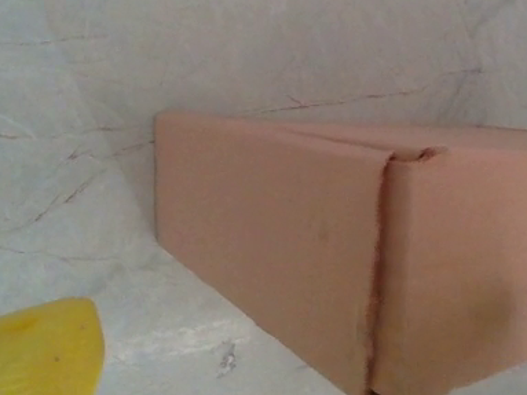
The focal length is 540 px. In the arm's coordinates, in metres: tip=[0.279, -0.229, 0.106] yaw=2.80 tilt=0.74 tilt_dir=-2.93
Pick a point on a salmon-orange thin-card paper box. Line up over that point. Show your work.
Salmon-orange thin-card paper box: at (410, 256)
Going straight down, the gripper lands at: (327, 326)
Error right in the image: about 0.004 m
Error up in the image: about 0.015 m
Image right, in the arm's axes = (cos(yaw), sin(yaw)) = (cos(2.80), sin(2.80)) = (-0.942, 0.335)
Image up, in the arm's axes = (-sin(yaw), cos(yaw)) = (-0.335, -0.942)
Move = error right * image right + error up * image up = 0.004 * (-0.942, 0.335) + 0.015 * (-0.335, -0.942) = (-0.009, -0.013) m
Goal = tip + move = (0.279, -0.229) + (-0.009, -0.013) = (0.270, -0.242) m
Length of the move = sqrt((-0.009)^2 + (-0.013)^2) = 0.016 m
Already lined up (within 0.02 m)? 0.016 < 0.02, so yes
